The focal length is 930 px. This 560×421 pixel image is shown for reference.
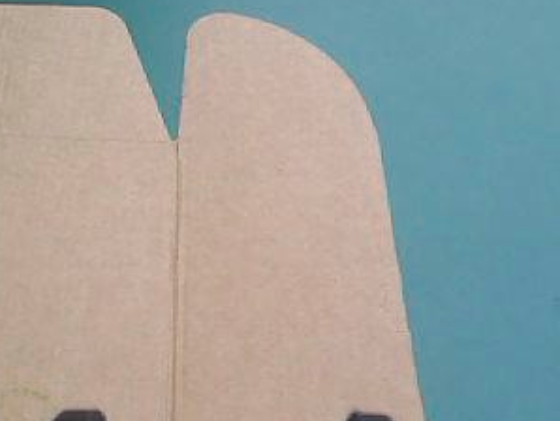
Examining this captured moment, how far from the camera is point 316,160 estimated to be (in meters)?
0.448

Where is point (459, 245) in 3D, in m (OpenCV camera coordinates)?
(0.080, 0.016, 0.421)

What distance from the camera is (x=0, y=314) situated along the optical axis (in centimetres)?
39.4

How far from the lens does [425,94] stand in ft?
1.557

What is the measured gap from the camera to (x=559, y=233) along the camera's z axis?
0.426 metres

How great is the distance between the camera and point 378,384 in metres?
0.379

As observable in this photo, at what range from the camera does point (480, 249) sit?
0.420 meters

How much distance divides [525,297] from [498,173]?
0.068m

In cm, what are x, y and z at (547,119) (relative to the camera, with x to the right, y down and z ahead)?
(13.0, -4.4, 46.6)

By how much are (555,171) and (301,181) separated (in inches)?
4.65

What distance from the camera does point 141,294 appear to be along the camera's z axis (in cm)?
40.5

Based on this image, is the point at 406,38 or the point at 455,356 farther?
the point at 406,38

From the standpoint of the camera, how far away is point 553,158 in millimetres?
451

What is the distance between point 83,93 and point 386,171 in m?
0.159

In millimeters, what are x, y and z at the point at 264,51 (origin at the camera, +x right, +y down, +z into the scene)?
(-9, -84, 491)

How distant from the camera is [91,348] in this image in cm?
38.8

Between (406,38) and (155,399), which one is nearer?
(155,399)

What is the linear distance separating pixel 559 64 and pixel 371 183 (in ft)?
0.411

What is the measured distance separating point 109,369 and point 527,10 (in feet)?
0.970

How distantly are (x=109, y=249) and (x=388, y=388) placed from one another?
13.8 cm
